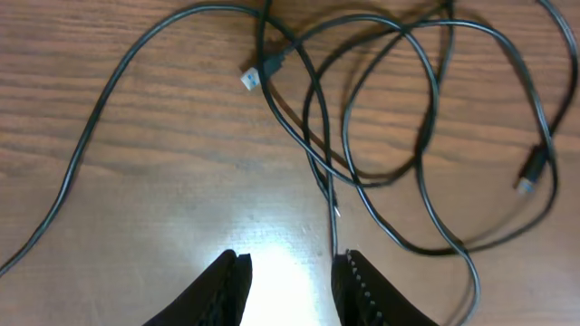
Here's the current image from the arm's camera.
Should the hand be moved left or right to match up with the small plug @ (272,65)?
left

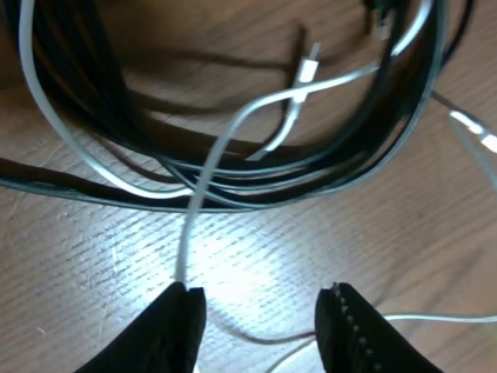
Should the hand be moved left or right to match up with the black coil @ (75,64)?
left

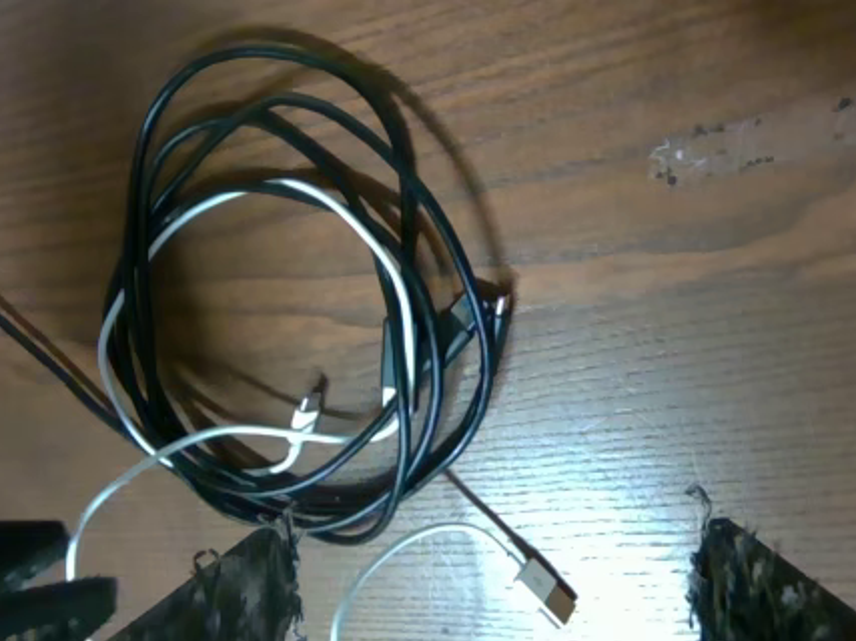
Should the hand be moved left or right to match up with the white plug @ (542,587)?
right

